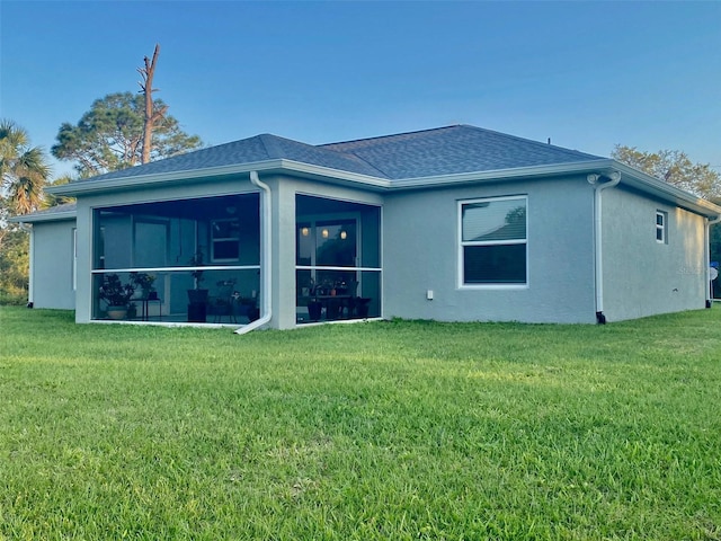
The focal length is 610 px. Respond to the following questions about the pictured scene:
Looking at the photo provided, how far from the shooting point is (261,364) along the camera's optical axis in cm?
582

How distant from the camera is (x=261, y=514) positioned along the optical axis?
241 cm

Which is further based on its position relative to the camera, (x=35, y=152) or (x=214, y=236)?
(x=35, y=152)

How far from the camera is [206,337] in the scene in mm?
8461

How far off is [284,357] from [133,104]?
29.1m

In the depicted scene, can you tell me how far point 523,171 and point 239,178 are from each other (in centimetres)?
453

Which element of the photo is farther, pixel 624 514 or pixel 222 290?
pixel 222 290

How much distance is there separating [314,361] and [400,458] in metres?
3.06

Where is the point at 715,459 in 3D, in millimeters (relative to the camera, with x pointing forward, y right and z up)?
(2957, 1719, -913)

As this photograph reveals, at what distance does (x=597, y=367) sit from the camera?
5.48m

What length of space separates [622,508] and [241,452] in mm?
1791

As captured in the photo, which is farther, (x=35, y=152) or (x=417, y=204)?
(x=35, y=152)

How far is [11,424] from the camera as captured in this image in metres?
3.71

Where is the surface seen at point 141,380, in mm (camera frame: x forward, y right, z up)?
(5004, -1793, -899)

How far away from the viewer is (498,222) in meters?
10.4

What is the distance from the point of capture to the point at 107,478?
2795mm

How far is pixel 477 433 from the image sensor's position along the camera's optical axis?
3375 mm

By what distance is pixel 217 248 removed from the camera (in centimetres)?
1422

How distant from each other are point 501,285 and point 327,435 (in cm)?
747

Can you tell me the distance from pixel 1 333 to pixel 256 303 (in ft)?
13.9

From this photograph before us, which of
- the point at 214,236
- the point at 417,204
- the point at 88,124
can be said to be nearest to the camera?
the point at 417,204

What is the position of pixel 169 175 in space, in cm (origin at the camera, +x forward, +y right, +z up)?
(998, -312, 155)

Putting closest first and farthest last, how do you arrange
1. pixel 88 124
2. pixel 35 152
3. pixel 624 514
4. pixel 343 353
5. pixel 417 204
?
pixel 624 514 → pixel 343 353 → pixel 417 204 → pixel 35 152 → pixel 88 124
